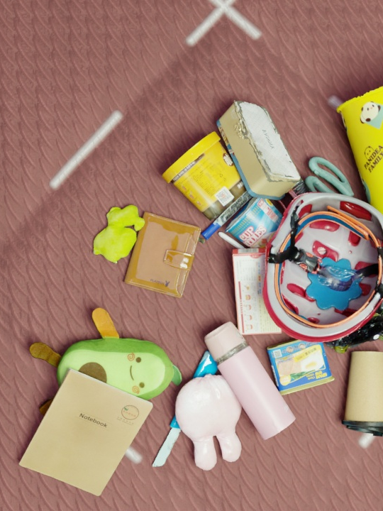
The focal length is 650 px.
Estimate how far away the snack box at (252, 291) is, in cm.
111.2
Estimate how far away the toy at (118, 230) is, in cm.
113.0
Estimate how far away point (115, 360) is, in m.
1.044
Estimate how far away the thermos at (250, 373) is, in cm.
110.1
